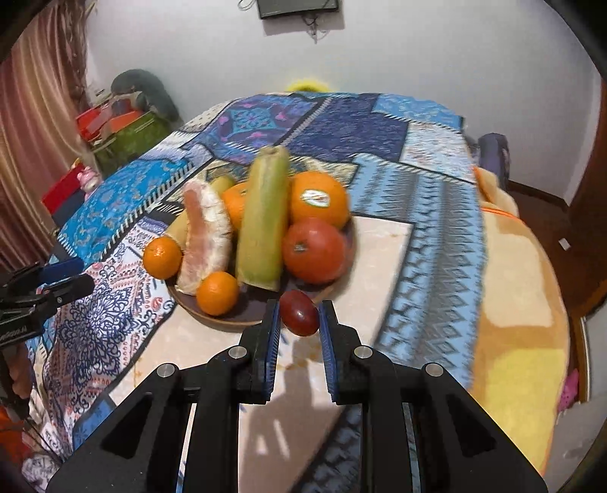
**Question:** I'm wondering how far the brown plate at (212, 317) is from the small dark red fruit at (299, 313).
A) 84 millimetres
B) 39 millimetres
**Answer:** A

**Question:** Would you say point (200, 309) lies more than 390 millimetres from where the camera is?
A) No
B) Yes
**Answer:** A

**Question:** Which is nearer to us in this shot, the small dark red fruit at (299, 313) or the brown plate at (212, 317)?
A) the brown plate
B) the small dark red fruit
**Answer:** B

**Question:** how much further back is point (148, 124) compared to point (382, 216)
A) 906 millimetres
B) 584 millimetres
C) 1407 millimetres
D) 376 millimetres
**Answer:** A

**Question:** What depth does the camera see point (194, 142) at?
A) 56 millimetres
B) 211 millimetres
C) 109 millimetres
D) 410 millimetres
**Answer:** D

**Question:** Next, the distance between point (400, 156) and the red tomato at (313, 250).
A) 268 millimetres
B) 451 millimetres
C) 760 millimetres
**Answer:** A

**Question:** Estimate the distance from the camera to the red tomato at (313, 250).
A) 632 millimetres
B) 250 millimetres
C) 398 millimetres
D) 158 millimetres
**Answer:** D

